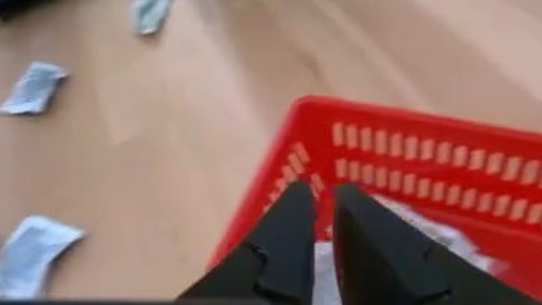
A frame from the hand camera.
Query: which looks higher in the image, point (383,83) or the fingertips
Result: Point (383,83)
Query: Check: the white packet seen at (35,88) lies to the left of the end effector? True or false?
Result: True
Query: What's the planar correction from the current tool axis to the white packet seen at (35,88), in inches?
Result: Left: 7.9 inches, down: 1.7 inches
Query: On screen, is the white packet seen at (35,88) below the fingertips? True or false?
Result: False
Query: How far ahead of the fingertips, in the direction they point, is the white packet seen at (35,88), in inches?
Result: 10.7 inches
